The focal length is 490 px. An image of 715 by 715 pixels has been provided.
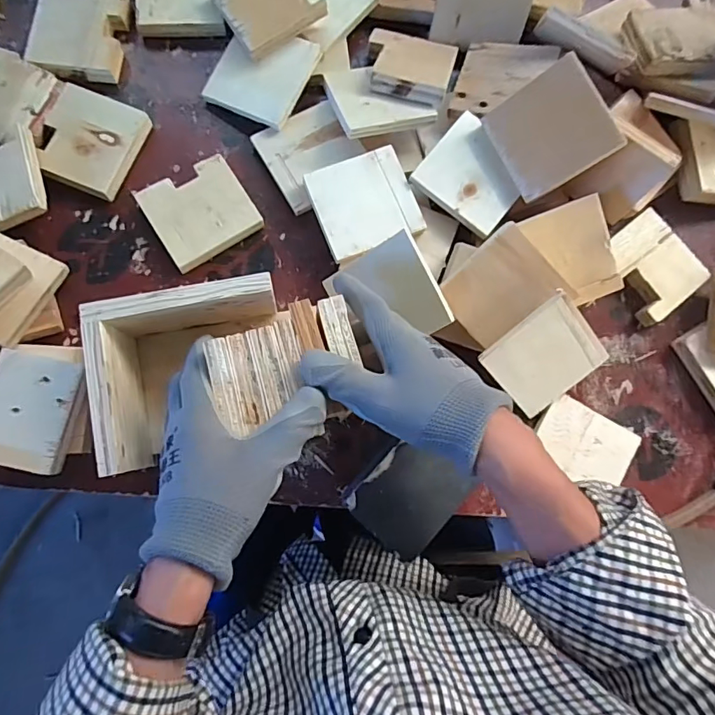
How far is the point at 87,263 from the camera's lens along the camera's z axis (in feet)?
1.460

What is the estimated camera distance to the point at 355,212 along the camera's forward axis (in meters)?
0.446

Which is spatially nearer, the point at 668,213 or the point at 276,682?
the point at 276,682

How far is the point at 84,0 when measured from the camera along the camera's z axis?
461mm

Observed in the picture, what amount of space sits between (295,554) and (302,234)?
312mm

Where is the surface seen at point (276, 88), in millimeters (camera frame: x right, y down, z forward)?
(-80, -261, 461)

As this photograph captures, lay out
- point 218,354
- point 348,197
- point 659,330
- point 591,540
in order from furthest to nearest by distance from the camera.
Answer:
point 659,330 > point 348,197 > point 218,354 > point 591,540

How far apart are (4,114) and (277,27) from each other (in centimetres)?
26.8

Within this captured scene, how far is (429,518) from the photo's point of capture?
1.369 feet

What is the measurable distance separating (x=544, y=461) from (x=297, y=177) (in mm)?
330

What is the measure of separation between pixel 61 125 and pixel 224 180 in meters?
0.164

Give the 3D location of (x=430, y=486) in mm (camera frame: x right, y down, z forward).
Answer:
(60, 108, 420)

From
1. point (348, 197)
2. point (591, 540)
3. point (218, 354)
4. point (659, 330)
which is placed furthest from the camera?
point (659, 330)

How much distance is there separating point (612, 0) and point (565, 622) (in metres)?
0.629

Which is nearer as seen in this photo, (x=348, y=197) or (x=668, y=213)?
(x=348, y=197)

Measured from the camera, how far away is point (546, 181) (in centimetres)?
43.5

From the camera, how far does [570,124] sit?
16.46 inches

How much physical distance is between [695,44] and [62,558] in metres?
1.233

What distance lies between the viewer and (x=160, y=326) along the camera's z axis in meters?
0.410

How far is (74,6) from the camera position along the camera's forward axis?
45.9cm

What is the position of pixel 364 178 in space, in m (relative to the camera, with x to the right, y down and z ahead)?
(0.005, -0.168, 0.451)

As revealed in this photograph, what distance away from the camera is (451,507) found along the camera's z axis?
42.1 centimetres

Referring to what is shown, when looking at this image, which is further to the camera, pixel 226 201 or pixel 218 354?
pixel 226 201
